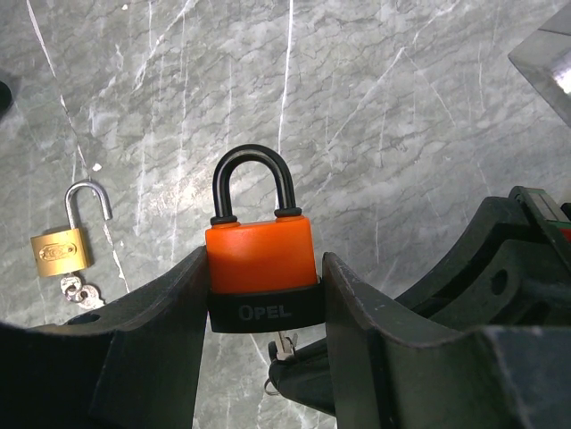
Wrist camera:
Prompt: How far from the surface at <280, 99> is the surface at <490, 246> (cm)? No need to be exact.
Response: 19 cm

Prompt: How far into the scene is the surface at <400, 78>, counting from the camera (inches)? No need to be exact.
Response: 10 in

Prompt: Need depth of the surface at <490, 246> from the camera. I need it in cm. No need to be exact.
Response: 11 cm

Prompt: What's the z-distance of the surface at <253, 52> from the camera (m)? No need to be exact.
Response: 0.26 m

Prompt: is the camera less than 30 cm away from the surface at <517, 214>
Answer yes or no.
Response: yes

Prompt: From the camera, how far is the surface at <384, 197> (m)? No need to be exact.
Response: 0.26 m

